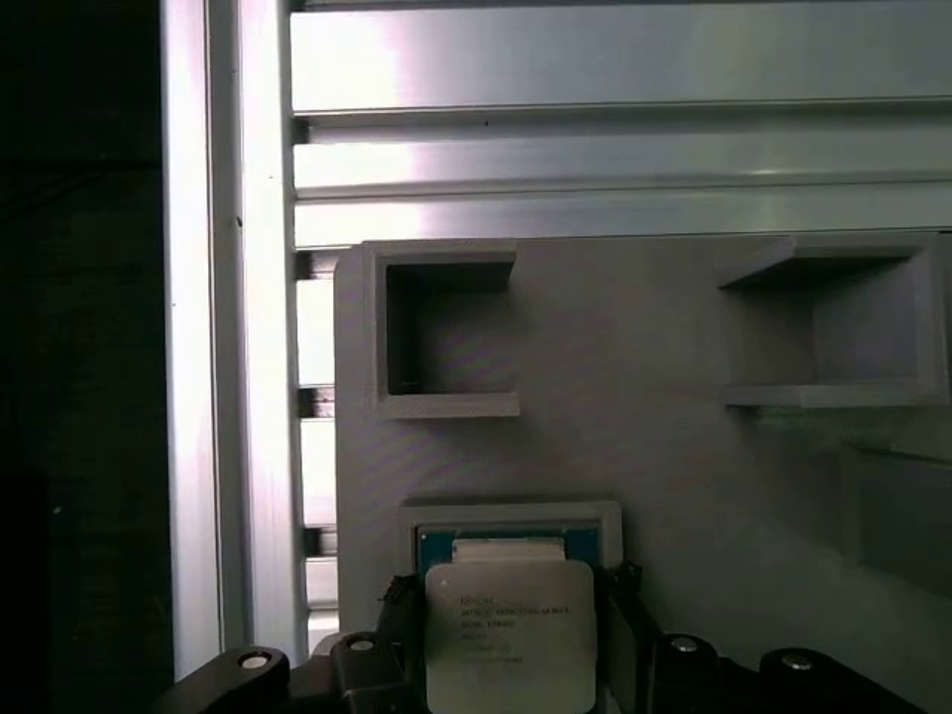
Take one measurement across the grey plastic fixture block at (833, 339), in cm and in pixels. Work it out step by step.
Actual size: about 3.8 cm
Edges: (828, 236), (837, 407)
Size in pixels = sqrt((837 - 828)^2 + (407 - 236)^2) = 171 px
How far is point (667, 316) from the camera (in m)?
0.17
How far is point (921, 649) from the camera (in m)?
0.16
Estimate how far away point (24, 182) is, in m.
0.99
